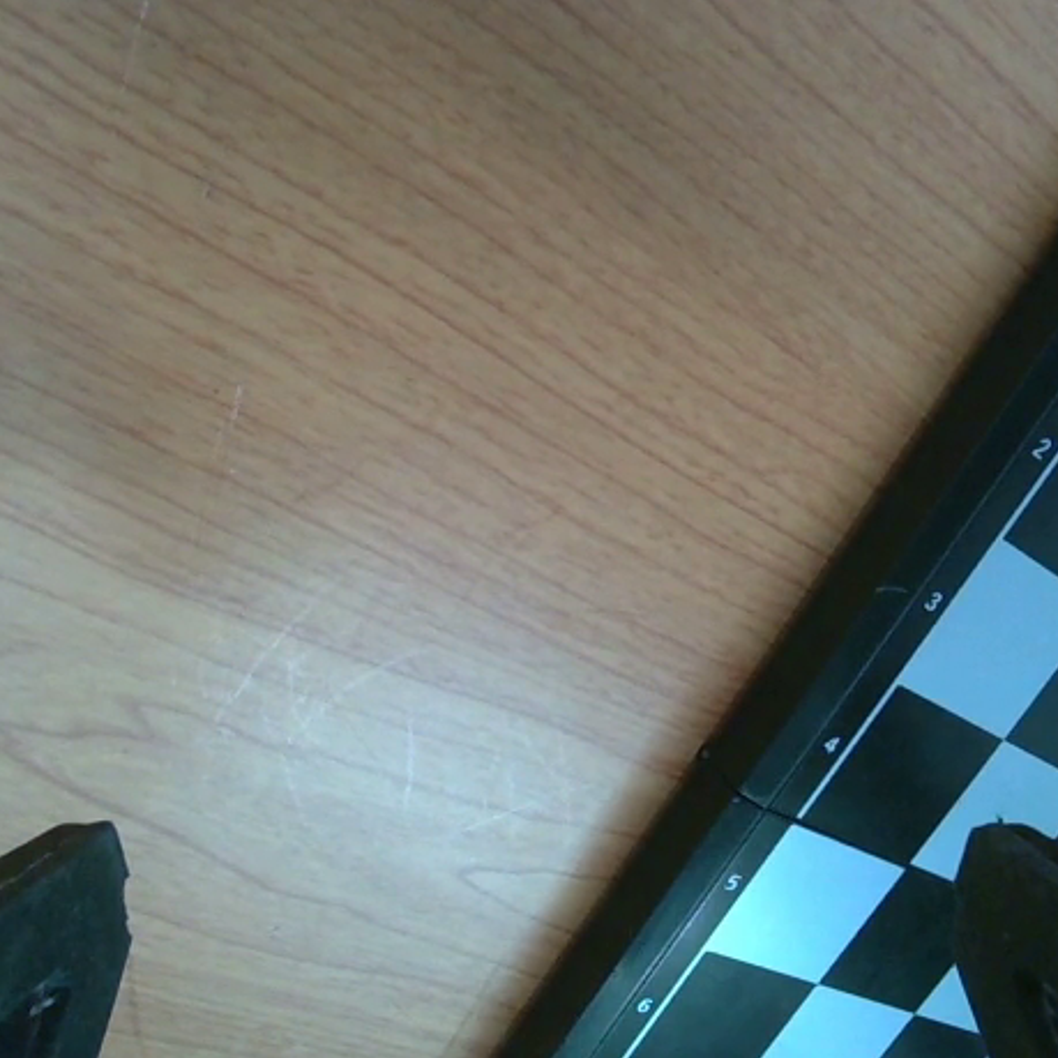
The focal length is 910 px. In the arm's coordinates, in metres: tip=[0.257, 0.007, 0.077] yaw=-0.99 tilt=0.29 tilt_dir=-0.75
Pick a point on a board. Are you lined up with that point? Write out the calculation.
Board: at (1038, 644)
Spot straight below the gripper: (434, 625)
Gap right in the picture ≈ 0.113 m
Gap up in the picture ≈ -0.012 m
Picture right, in the arm's axes = (cos(yaw), sin(yaw)) = (cos(-0.99), sin(-0.99)) = (0.549, -0.836)
Picture up, in the arm's axes = (-sin(yaw), cos(yaw)) = (0.836, 0.549)
Move = gap right * picture right + gap up * picture up = 0.113 * (0.549, -0.836) + (-0.012) * (0.836, 0.549) = (0.052, -0.101) m
New position = tip + move = (0.257, 0.007) + (0.052, -0.101) = (0.309, -0.094) m
Distance to move = sqrt(0.052^2 + (-0.101)^2) = 0.114 m
Lined up (within 0.02 m)? 0.114 >= 0.02, so no
